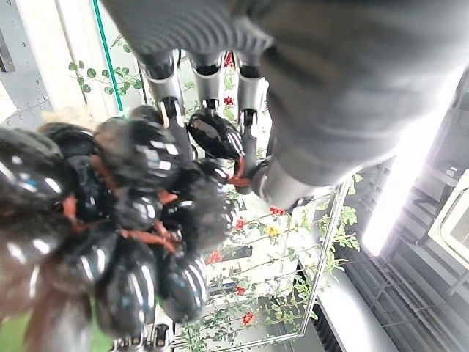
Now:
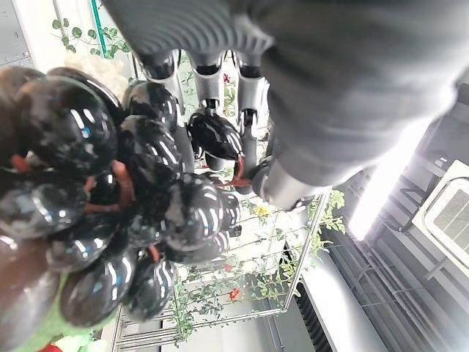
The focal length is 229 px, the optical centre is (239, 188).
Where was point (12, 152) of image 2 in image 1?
moved
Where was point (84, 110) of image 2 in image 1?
moved
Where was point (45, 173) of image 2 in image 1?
moved
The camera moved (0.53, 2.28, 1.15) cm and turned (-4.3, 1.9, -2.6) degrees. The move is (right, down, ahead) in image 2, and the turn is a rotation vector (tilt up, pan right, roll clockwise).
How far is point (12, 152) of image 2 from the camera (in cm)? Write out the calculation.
Match in image 1: it moved, so can't triangulate
Depth ≈ 7.7 cm
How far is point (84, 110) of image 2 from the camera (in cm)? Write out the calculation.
Match in image 1: it moved, so can't triangulate
Depth ≈ 8.0 cm
